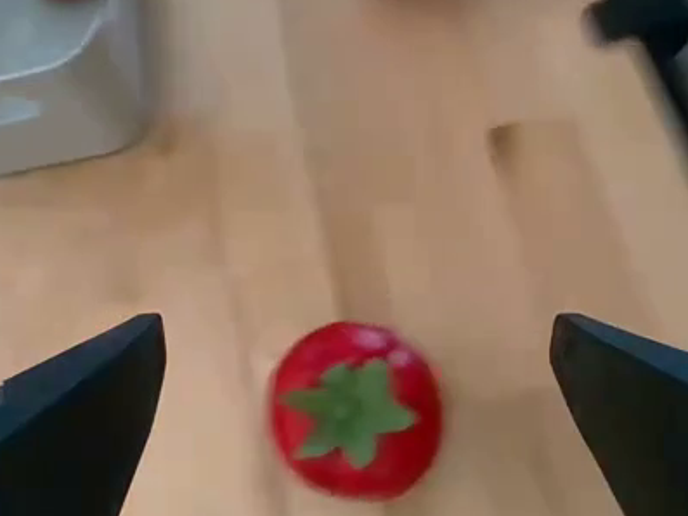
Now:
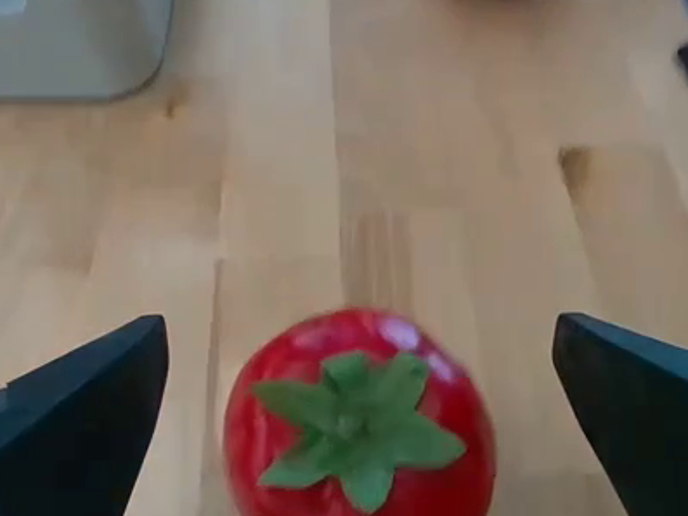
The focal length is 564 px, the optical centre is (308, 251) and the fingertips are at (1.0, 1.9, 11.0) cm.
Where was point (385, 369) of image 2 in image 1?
[363, 372]
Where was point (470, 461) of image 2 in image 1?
[424, 423]
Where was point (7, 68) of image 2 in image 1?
[32, 151]
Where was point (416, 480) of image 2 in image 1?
[391, 439]
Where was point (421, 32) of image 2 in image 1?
[361, 33]
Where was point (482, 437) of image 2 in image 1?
[435, 405]
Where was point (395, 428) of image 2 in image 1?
[374, 410]
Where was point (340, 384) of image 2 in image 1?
[336, 386]
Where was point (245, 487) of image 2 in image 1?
[284, 455]
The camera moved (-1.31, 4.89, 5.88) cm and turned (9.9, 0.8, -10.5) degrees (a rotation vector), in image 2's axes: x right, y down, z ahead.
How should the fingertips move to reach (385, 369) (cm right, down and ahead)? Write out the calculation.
Same point in image 1: (363, 372)
Lens distortion: small
With the camera's turn undone = (363, 372) rotated by (-9.9, -0.8, 10.5) degrees = (324, 486)
Parallax in y = 486 − 369 = 117 px
Pixels from centre = 486 − 251 = 235 px
Depth = (focal length × move down − pixels from centre × move ahead) ÷ parallax = (564 × 4.89 − 235 × 5.88) ÷ 117 = (2757.96 − 1381.8) ÷ 117 = 1376.16 ÷ 117 = 11.8 cm
Right of the camera = (x − centre x) × depth ÷ focal length = (385 − 308) × 11.8 ÷ 564 = 1.6 cm
Down from the camera = (y − centre y) × depth ÷ focal length = (369 − 251) × 11.8 ÷ 564 = 2.5 cm
Offset = (right, down, depth) − fingertips = (1.6, 2.5, 11.8) − (1.0, 1.9, 11.0) = (0.6, 0.6, 0.8) cm
Is that point where the fingertips would close? maybe
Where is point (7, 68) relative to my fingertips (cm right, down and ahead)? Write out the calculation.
Same point in image 1: (32, 151)
Lens distortion: small
With the camera's turn undone = (32, 151) rotated by (-9.9, -0.8, 10.5) degrees = (42, 200)
Parallax in y = 200 − 68 = 132 px
Pixels from centre = 200 − 251 = -51 px
Depth = (focal length × move down − pixels from centre × move ahead) ÷ parallax = (564 × 4.89 − (-51) × 5.88) ÷ 132 = (2757.96 − (-299.88)) ÷ 132 = 3057.84 ÷ 132 = 23.2 cm
Right of the camera = (x − centre x) × depth ÷ focal length = (7 − 308) × 23.2 ÷ 564 = -12.4 cm
Down from the camera = (y − centre y) × depth ÷ focal length = (68 − 251) × 23.2 ÷ 564 = -7.5 cm
Offset = (right, down, depth) − fingertips = (-12.4, -7.5, 23.2) − (1.0, 1.9, 11.0) = (-13.4, -9.4, 12.2) cm
Is that point where the fingertips would close? no
